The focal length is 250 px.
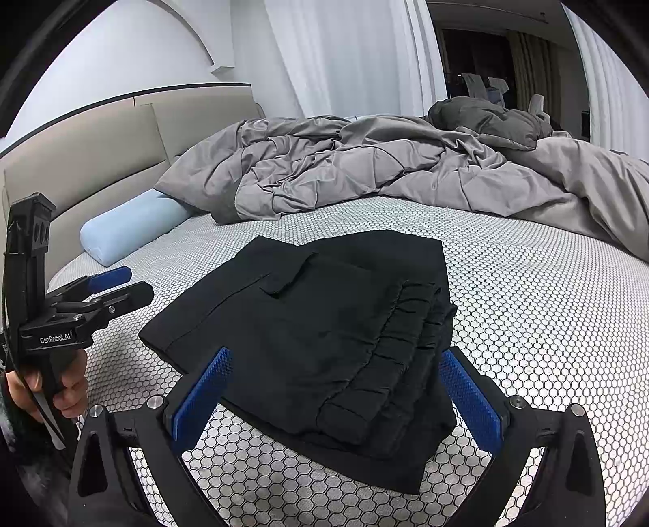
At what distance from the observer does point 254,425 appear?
0.491 feet

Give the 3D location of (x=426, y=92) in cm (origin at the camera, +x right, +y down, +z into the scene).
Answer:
(74.4, -148.7, 148.0)

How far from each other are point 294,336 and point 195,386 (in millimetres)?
118

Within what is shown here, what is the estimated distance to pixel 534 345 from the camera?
0.566ft

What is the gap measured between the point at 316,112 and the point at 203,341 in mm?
2121

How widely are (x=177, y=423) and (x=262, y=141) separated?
0.966 m

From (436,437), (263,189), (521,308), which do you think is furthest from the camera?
(263,189)

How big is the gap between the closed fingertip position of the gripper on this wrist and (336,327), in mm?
66

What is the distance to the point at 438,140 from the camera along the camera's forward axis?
22.68 inches

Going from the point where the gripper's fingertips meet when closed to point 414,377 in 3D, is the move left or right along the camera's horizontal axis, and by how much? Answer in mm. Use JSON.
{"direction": "right", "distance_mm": 51}

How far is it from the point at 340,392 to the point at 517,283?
0.266 meters

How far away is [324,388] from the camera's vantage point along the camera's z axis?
0.147 m

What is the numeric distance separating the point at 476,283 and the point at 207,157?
3.165ft

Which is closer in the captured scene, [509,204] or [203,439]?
[203,439]

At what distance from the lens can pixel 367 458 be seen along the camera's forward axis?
0.378 feet

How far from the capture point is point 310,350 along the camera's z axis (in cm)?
17.8

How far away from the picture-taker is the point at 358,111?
1.742 meters

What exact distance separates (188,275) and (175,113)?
134.9cm

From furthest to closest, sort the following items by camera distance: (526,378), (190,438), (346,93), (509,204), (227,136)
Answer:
(346,93), (227,136), (509,204), (526,378), (190,438)

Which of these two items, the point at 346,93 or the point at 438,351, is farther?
the point at 346,93

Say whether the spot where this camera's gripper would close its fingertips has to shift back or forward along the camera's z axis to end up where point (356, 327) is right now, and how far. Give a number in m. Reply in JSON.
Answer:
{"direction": "forward", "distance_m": 0.061}

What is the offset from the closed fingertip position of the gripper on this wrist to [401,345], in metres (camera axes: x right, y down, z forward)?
(0.047, 0.010, 0.035)

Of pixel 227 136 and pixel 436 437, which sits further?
pixel 227 136

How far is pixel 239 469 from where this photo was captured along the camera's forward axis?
12.3 centimetres

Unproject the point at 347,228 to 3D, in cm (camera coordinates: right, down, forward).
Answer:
(2.7, -9.4, 46.2)

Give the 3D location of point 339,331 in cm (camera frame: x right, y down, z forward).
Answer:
(0.5, 4.1, 19.0)

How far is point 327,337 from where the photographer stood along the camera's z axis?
0.613 ft
